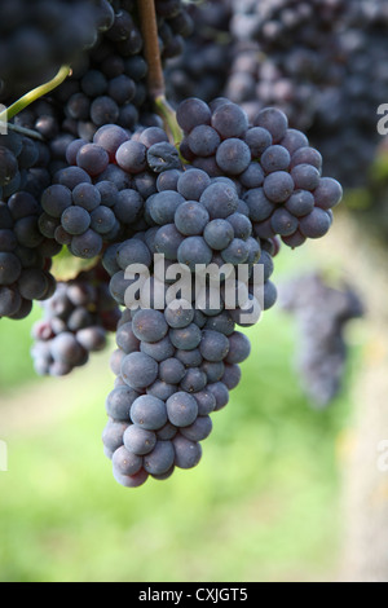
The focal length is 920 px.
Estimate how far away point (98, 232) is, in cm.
35.6
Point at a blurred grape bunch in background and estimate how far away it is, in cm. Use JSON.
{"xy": [321, 333], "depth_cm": 96.5}
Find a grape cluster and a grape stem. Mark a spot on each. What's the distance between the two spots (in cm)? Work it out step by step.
Grape cluster: at (201, 281), depth ≈ 35.5 cm
Grape stem: at (168, 118), depth ≈ 39.3 cm
Gap in the image plane ≈ 7.2 cm
Depth gap = 39.3 - 35.5 = 3.8 cm
Distance = sqrt(gap in the image plane^2 + depth gap^2) = sqrt(7.2^2 + 3.8^2) = 8.1 cm
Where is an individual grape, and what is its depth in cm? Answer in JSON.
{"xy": [149, 413], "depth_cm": 35.0}
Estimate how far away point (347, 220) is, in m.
0.90
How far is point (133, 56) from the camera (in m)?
0.39
